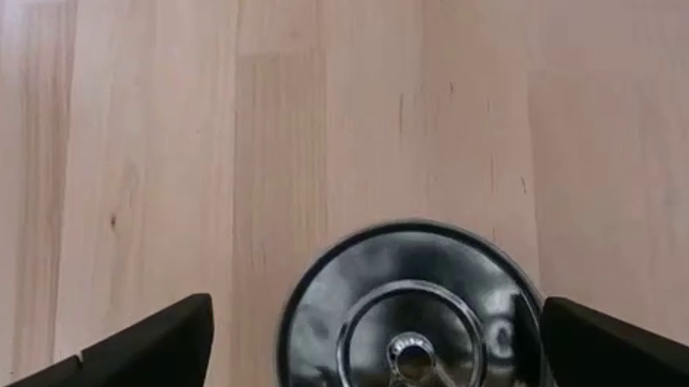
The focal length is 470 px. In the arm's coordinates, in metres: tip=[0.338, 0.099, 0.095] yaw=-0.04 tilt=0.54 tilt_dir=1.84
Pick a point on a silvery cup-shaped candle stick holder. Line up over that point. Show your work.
Silvery cup-shaped candle stick holder: pixel (416, 359)
Spot straight below the gripper: (388, 316)
Offset right in the picture ≈ 0.007 m
Offset up in the picture ≈ -0.012 m
Picture right, in the arm's axes = (cos(yaw), sin(yaw)) = (cos(-0.04), sin(-0.04)) = (0.999, -0.040)
Picture up, in the arm's axes = (-sin(yaw), cos(yaw)) = (0.040, 0.999)
Move = offset right × picture right + offset up × picture up = 0.007 × (0.999, -0.040) + (-0.012) × (0.040, 0.999) = (0.007, -0.012) m
New position = tip + move = (0.338, 0.099) + (0.007, -0.012) = (0.345, 0.087) m
Distance to move = √(0.007² + (-0.012)²) = 0.014 m
Lined up before moving (within 0.02 m)? 0.014 < 0.02, so yes
